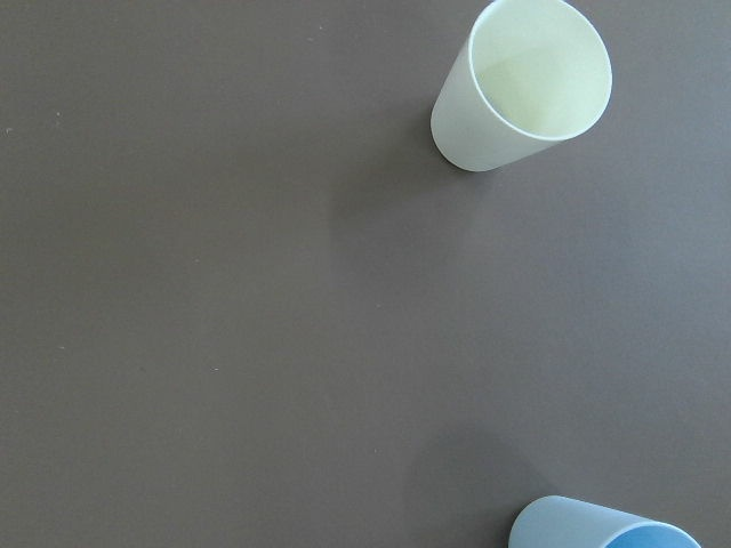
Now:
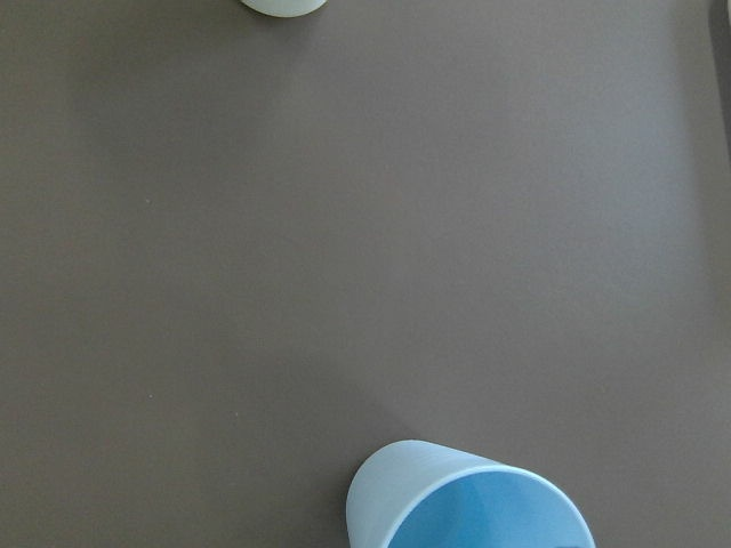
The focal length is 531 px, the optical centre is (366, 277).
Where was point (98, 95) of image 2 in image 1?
[348, 226]
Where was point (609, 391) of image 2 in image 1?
[700, 465]
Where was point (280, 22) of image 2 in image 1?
[472, 174]
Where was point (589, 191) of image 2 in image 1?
[689, 307]
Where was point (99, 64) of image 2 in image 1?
[350, 204]
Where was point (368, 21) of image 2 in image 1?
[532, 173]
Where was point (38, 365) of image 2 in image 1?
[302, 423]
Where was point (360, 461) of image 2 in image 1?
[517, 509]
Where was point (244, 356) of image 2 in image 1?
[440, 424]
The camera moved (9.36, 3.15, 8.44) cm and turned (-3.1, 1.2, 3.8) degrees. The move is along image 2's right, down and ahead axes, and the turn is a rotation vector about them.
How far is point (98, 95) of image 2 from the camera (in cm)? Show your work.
Same point in image 1: (348, 226)
Lens distortion: small
Corrected for the turn = (348, 226) rotated by (3.1, -1.2, -3.8) degrees = (332, 198)
Parallax in x = 332 − 98 = 234 px
Pixels from centre = 332 − 366 = -34 px
Depth = (focal length × move right − pixels from centre × move ahead) / parallax = (531 × 9.36 − (-34) × 8.44) / 234 = (4970.16 − (-286.96)) / 234 = 5257.12 / 234 = 22.5 cm
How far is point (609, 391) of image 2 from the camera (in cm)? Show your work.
Same point in image 1: (700, 465)
Lens distortion: small
Corrected for the turn = (700, 465) rotated by (3.1, -1.2, -3.8) degrees = (690, 410)
Parallax in x = 690 − 609 = 81 px
Pixels from centre = 690 − 366 = 324 px
Depth = (focal length × move right − pixels from centre × move ahead) / parallax = (531 × 9.36 − 324 × 8.44) / 81 = (4970.16 − 2734.56) / 81 = 2235.6 / 81 = 27.6 cm
